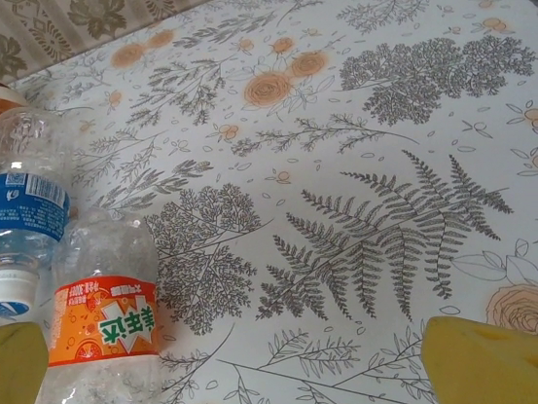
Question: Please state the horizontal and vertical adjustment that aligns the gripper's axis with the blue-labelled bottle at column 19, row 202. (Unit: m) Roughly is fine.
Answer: The sideways and vertical offset from the gripper's axis to the blue-labelled bottle at column 19, row 202 is 0.14 metres to the left and 0.04 metres down.

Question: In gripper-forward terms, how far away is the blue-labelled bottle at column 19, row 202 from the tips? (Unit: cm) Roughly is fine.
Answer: Moving straight along its axis, the tool tip reaches the level of the blue-labelled bottle at column 19, row 202 after 16 centimetres.

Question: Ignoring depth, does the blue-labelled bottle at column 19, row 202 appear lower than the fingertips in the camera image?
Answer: No.

